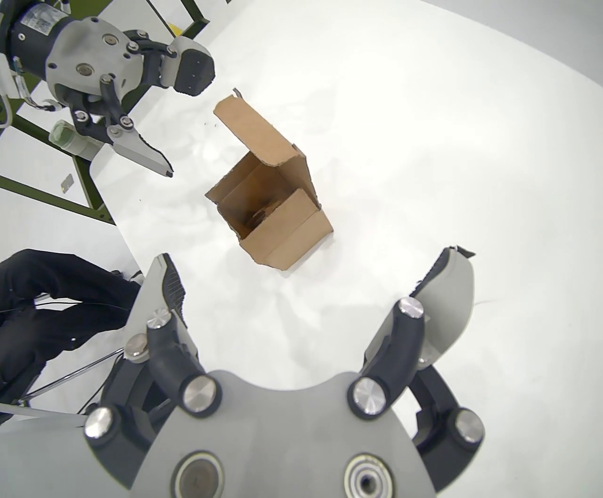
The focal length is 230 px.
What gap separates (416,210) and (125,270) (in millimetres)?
1364

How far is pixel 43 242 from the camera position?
147.8 cm

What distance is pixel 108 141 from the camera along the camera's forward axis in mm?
178

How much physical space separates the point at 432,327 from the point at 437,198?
221 millimetres

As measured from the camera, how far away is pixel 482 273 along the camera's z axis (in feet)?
0.712

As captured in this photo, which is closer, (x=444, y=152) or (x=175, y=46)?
(x=175, y=46)

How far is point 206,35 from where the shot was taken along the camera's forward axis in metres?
0.434

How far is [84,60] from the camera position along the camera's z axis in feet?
0.520

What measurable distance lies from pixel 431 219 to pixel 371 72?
0.221 meters

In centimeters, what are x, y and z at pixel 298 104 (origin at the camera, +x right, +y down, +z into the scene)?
(1.3, -19.7, 32.8)

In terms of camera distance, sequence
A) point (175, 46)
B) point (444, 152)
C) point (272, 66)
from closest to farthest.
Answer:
point (175, 46)
point (444, 152)
point (272, 66)

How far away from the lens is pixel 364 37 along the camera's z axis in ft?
1.040

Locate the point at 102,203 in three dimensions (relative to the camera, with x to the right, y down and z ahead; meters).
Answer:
(-0.586, -0.110, 0.691)

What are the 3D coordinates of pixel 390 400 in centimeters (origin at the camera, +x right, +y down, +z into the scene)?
(2.7, 4.4, 5.8)

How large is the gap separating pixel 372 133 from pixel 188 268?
0.319 meters

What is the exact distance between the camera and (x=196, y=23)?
2.288 feet

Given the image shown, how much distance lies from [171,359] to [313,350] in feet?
0.728

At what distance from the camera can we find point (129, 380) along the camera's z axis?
70mm

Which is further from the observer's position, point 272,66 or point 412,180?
point 272,66

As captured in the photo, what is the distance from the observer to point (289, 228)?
0.667ft

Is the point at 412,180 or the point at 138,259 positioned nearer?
the point at 412,180

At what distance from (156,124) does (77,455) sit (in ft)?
1.704

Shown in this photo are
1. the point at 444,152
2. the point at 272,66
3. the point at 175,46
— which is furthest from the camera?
the point at 272,66
